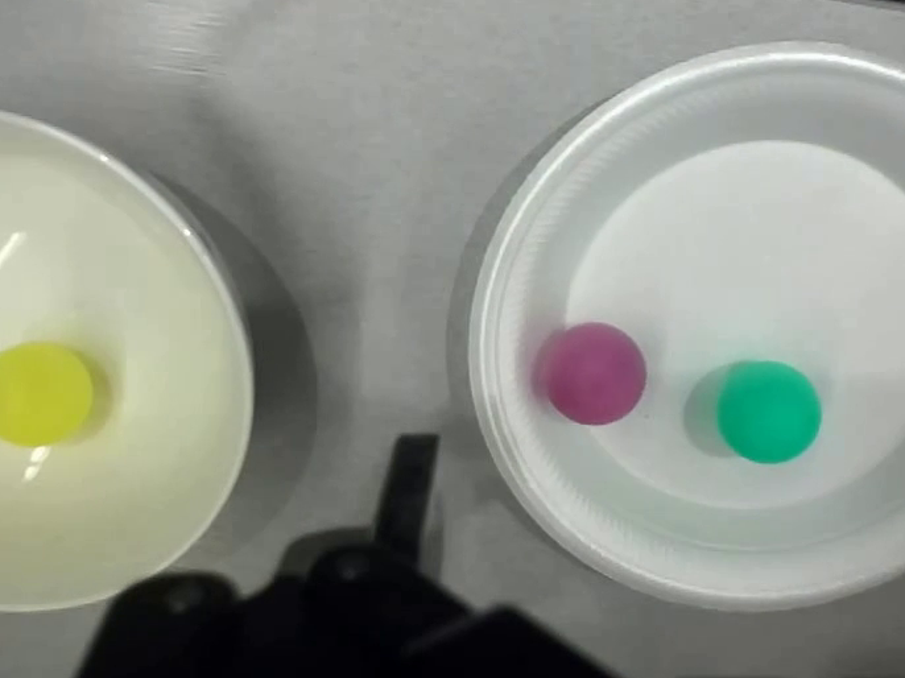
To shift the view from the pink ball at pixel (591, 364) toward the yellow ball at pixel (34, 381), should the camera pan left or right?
left
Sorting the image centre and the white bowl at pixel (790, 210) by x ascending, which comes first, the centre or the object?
the centre
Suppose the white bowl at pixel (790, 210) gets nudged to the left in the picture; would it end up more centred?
yes
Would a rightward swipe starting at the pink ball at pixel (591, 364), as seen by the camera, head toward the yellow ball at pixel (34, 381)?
no
